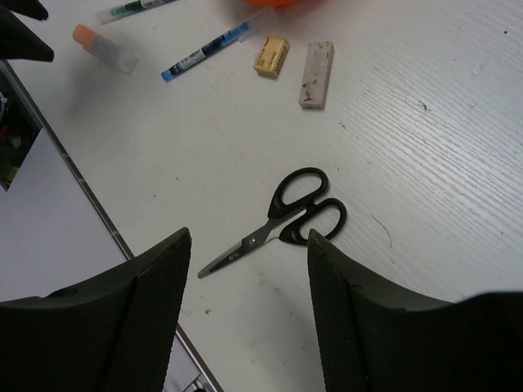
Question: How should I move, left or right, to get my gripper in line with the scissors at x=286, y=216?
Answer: Right.

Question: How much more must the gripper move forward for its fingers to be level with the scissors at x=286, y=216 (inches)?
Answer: 3.2 inches.

